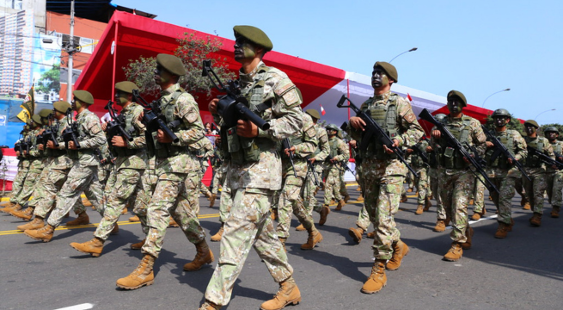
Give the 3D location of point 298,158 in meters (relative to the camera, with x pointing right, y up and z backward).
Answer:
(0.25, -0.04, -6.52)

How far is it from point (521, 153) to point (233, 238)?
728 cm

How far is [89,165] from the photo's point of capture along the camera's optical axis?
21.8 feet

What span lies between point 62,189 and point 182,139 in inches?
114

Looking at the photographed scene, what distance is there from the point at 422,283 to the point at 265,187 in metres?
2.27

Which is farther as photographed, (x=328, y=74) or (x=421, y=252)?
(x=328, y=74)

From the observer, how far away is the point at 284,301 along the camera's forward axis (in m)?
3.67

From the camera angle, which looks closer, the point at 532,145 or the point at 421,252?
the point at 421,252

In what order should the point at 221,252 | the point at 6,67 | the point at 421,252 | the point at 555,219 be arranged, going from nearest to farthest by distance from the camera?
1. the point at 221,252
2. the point at 421,252
3. the point at 555,219
4. the point at 6,67

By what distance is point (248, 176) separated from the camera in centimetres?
348

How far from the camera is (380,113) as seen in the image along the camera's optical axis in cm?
502

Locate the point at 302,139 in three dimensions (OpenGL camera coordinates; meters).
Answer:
(0.32, 0.22, -6.53)

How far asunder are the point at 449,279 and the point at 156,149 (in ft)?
11.5

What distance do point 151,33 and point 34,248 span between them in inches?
544

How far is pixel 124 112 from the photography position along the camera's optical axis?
6211 mm

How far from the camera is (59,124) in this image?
24.7 ft

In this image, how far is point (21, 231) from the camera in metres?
7.35

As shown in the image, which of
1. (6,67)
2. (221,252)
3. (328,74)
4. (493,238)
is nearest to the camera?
(221,252)

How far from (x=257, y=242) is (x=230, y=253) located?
37 cm

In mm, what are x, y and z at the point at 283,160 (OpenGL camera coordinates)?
(24, -78, -6203)

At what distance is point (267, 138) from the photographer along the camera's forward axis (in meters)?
3.59

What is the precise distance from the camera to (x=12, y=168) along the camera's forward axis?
13.7 metres

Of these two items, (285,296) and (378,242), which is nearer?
(285,296)
